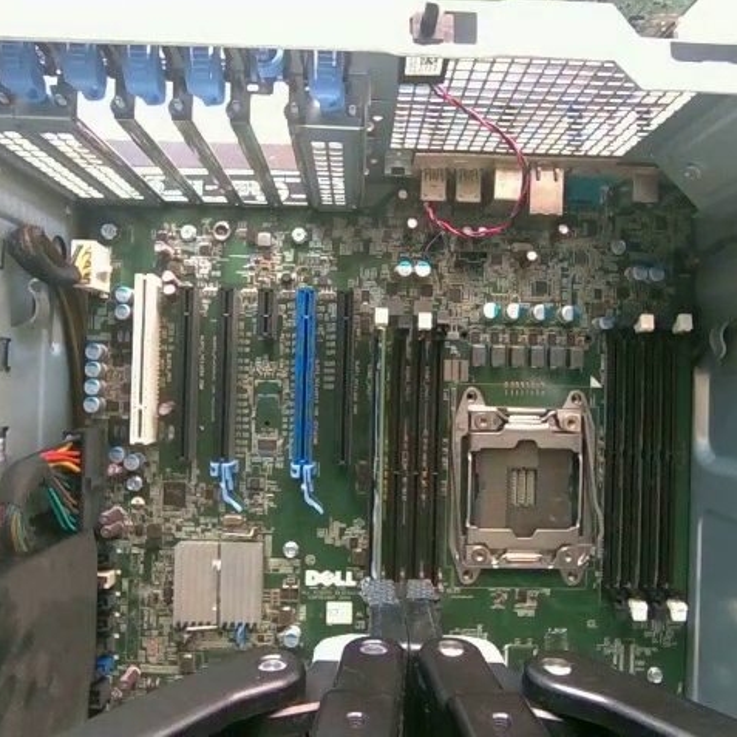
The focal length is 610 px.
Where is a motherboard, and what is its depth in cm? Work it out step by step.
Location: (343, 400)
Edge pixels: (111, 439), (687, 433)
Span in the image = √((687 − 111)² + (439 − 433)²) = 576 px
Physical span ≈ 30.8 cm
Depth = focal length × physical span ÷ span in the image = 610 × 30.8 ÷ 576 = 32.6 cm
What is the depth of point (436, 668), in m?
0.092
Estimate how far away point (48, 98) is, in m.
0.213
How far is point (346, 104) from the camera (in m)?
0.214
